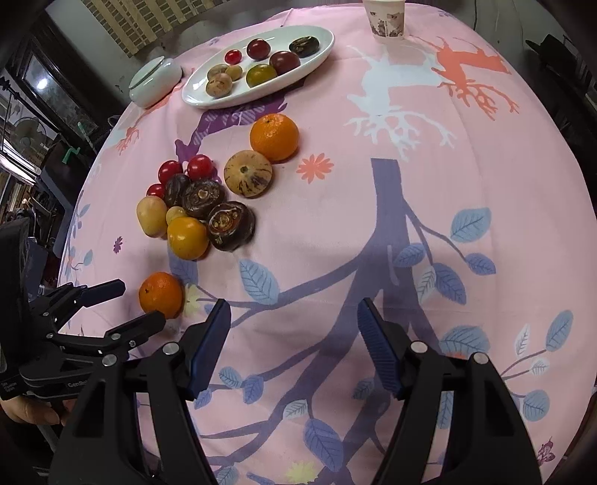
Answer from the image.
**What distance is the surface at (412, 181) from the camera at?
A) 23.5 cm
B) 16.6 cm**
B

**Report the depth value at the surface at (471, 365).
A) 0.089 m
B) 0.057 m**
B

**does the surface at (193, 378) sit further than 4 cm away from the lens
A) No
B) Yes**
B

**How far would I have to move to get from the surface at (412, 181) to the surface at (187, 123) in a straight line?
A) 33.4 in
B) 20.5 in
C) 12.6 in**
C

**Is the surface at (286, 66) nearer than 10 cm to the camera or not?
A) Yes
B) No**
B

